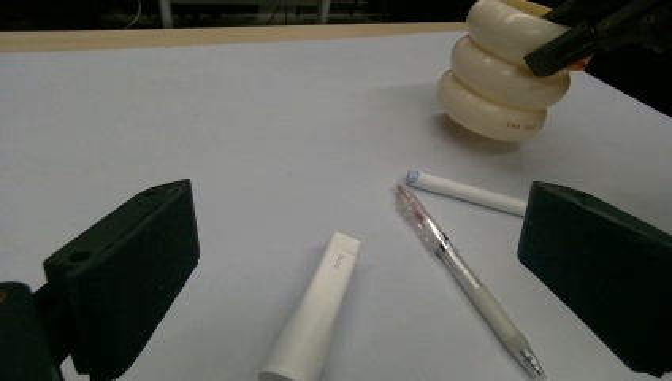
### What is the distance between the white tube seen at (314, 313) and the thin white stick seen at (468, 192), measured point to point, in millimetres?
About 167 millimeters

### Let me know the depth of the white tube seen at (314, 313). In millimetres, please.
About 165 millimeters

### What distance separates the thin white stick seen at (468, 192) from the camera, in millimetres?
About 272 millimeters

